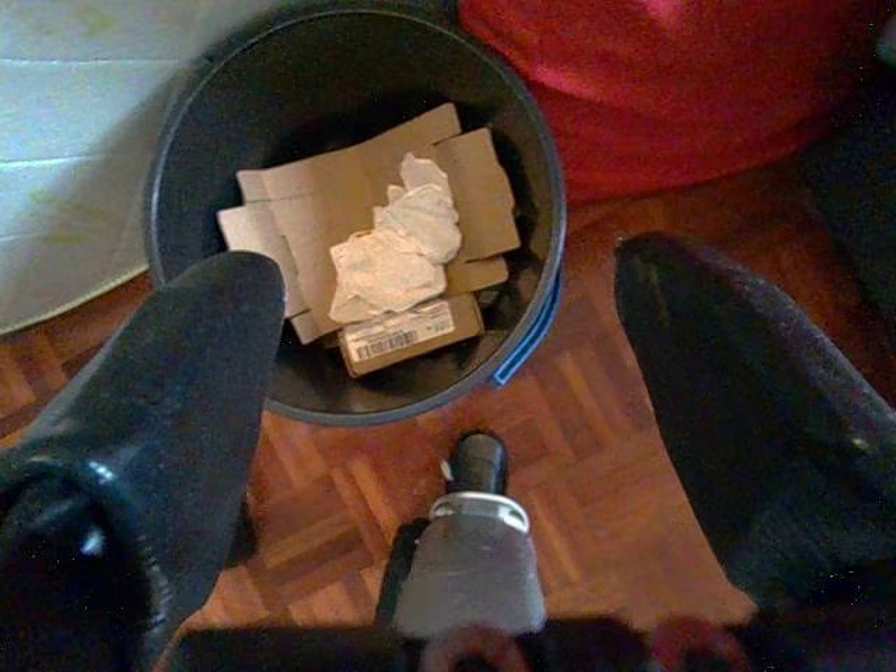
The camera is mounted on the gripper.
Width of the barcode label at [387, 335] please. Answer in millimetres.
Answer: 31mm
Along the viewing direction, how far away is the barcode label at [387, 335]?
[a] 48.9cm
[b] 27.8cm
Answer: [a]
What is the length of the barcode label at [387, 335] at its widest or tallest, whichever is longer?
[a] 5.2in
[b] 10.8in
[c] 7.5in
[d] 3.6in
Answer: [d]
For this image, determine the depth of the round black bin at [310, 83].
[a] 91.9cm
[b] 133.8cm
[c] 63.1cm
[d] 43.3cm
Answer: [d]
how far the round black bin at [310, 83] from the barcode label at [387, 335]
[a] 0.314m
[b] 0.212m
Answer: [b]
